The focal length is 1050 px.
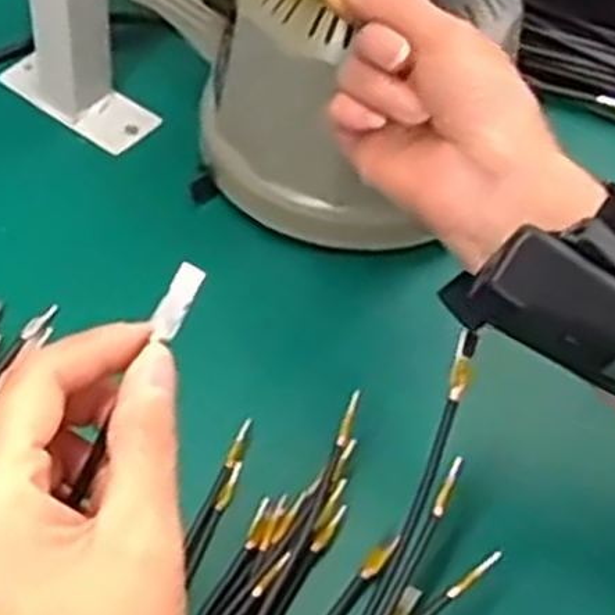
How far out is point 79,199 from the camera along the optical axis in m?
0.553

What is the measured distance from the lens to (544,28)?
646 mm

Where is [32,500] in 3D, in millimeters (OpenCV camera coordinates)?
(-67, 47, 249)

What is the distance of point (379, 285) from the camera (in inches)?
20.79

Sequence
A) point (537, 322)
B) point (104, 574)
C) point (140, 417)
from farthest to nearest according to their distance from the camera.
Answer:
point (537, 322), point (140, 417), point (104, 574)

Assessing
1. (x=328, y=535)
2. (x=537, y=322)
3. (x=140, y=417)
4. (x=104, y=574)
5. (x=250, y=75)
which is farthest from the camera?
(x=250, y=75)

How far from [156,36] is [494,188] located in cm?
30.6

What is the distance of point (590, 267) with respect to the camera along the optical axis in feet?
1.181

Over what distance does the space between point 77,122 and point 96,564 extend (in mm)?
386

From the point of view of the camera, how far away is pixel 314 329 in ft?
1.730

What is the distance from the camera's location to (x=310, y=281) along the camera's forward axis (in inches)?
20.85

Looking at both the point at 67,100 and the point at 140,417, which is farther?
the point at 67,100

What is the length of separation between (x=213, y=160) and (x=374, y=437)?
165mm

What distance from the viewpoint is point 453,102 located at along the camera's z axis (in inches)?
15.72

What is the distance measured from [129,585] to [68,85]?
385mm

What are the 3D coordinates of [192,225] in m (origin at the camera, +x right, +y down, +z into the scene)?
(-0.060, -0.042, 0.541)

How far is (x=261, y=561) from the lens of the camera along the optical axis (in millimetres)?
416

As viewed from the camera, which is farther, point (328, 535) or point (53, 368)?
point (328, 535)

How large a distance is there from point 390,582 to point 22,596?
8.44 inches

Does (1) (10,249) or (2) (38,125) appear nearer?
(1) (10,249)

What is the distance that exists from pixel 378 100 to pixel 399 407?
0.163m

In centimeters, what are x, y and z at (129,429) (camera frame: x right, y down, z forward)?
(-4.6, 3.2, 27.2)

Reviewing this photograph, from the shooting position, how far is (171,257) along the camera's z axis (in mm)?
528
